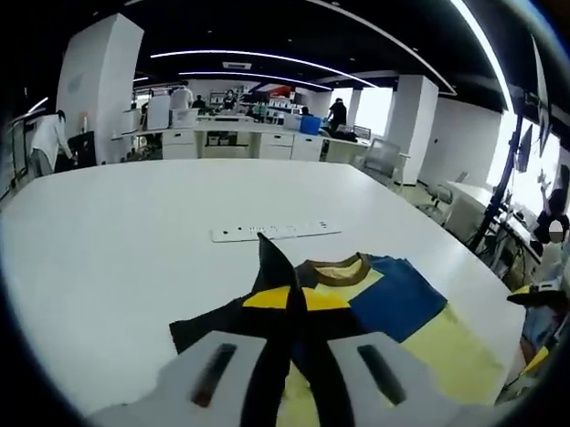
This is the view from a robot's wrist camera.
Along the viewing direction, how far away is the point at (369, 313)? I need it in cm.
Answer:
25.4 cm
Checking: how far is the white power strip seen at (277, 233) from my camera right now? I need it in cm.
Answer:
42.0 cm
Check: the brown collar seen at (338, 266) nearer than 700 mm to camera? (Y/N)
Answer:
Y
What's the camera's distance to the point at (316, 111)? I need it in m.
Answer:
5.559 m
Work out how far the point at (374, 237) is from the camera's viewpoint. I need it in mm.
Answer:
444 mm
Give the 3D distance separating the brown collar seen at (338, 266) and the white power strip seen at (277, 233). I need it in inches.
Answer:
6.0 in
